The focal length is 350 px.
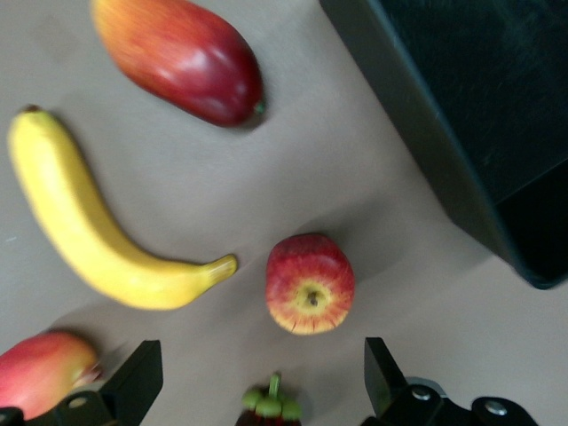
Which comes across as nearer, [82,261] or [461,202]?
[461,202]

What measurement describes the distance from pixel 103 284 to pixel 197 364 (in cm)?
11.7

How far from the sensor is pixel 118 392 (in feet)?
0.37

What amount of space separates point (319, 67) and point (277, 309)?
7.09 inches

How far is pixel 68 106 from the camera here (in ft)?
0.85

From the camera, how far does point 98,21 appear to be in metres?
0.21

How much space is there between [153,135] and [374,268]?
0.21 m

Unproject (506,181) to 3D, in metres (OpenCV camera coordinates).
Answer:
(0.182, -0.029, 0.283)

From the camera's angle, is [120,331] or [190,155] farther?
[120,331]

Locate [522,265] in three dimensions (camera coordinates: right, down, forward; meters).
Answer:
(0.135, 0.028, 0.196)

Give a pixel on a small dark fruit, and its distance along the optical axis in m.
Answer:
[271,410], 0.289 m

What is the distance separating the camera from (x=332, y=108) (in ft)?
0.87

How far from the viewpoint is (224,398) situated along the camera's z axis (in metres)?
0.32

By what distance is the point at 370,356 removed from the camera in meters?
0.14

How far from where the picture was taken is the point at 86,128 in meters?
0.26

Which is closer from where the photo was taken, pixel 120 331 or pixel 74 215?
pixel 74 215

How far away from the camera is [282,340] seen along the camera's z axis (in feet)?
1.02

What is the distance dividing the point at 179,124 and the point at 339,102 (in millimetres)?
124
